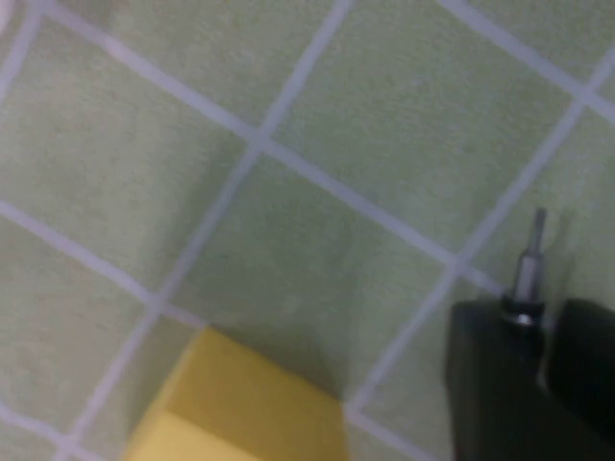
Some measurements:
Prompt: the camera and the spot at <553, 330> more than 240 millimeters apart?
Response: No

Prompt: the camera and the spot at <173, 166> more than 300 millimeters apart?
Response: No

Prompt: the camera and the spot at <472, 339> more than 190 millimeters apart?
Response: No

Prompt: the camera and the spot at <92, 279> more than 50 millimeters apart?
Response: Yes

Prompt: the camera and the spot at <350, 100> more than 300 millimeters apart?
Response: No

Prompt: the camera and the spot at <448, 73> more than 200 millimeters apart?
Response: No

